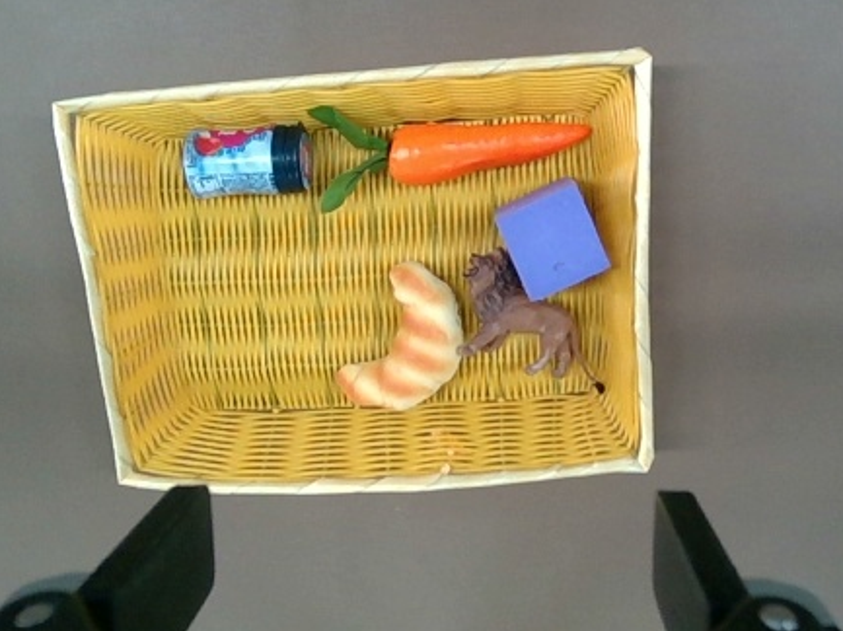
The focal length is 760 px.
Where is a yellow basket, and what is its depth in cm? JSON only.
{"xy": [228, 302], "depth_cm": 57.3}
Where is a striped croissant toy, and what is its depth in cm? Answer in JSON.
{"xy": [423, 357], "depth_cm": 54.0}
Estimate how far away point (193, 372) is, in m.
0.586
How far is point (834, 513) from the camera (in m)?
0.592
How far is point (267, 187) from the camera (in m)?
0.512
